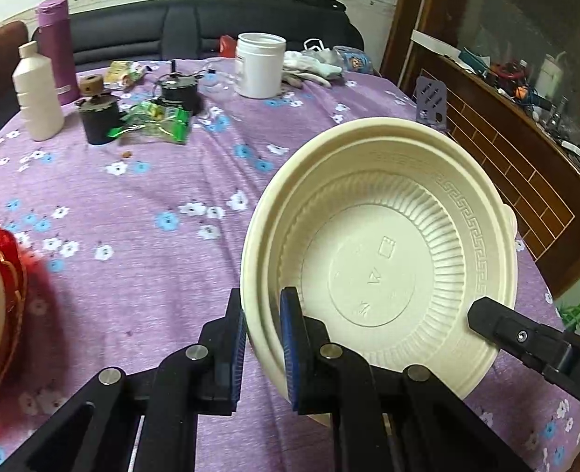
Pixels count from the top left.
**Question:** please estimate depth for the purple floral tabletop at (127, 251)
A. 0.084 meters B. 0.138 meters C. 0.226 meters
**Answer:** C

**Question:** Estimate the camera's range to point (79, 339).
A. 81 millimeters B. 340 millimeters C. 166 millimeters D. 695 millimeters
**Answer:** C

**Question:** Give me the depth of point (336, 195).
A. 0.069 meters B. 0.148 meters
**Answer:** B

